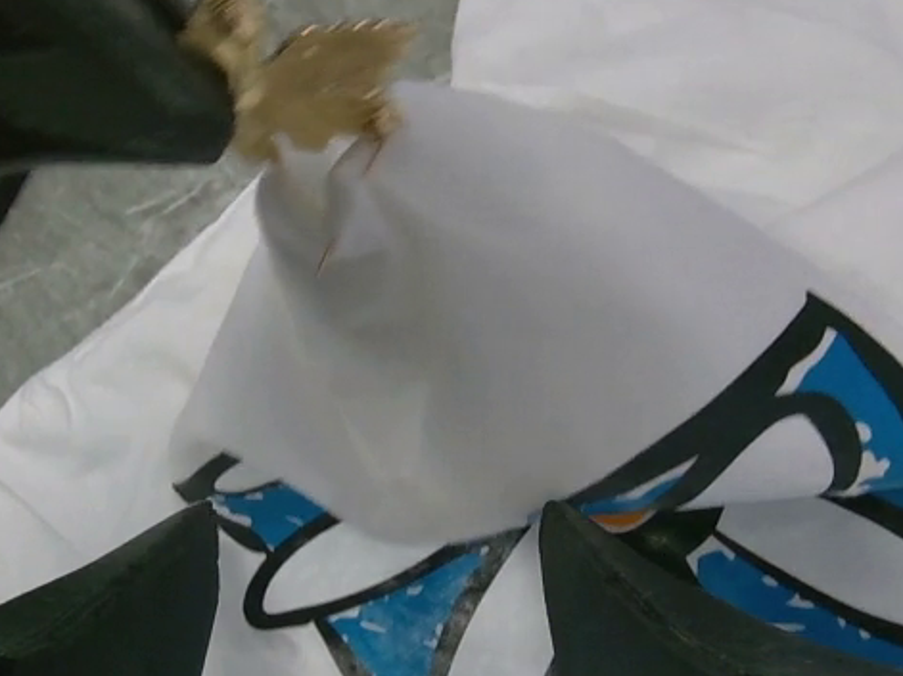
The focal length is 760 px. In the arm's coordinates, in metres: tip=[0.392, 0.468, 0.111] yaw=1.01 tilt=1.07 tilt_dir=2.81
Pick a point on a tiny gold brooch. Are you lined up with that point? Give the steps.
Tiny gold brooch: pixel (309, 94)
Where the gripper would land if lowered vertically: (432, 523)
Gap right in the image ≈ 0.005 m, ignoring height (the point only appears left of the landing spot because of the viewpoint)
Gap up in the image ≈ 0.068 m
Image right, in the arm's axes = (cos(yaw), sin(yaw)) = (cos(1.01), sin(1.01)) = (0.532, 0.847)
Image up, in the arm's axes = (-sin(yaw), cos(yaw)) = (-0.847, 0.532)
Move = gap right · image right + gap up · image up = 0.005 · (0.532, 0.847) + 0.068 · (-0.847, 0.532) = (-0.055, 0.040) m
New position = tip + move = (0.392, 0.468) + (-0.055, 0.040) = (0.337, 0.508) m
Length of the move = √((-0.055)² + 0.040²) = 0.068 m
Lined up (within 0.02 m)? 0.068 ≥ 0.02, so no
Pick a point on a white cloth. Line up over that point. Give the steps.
White cloth: pixel (821, 100)
Where the gripper would land if lowered vertically: (432, 523)
Gap right in the image ≈ 0.094 m
Gap up in the image ≈ 0.110 m
Image right, in the arm's axes = (cos(yaw), sin(yaw)) = (cos(1.01), sin(1.01)) = (0.532, 0.847)
Image up, in the arm's axes = (-sin(yaw), cos(yaw)) = (-0.847, 0.532)
Move = gap right · image right + gap up · image up = 0.094 · (0.532, 0.847) + 0.110 · (-0.847, 0.532) = (-0.043, 0.138) m
New position = tip + move = (0.392, 0.468) + (-0.043, 0.138) = (0.349, 0.606) m
Length of the move = √((-0.043)² + 0.138²) = 0.145 m
Lined up before moving (within 0.02 m)? 0.145 ≥ 0.02, so no
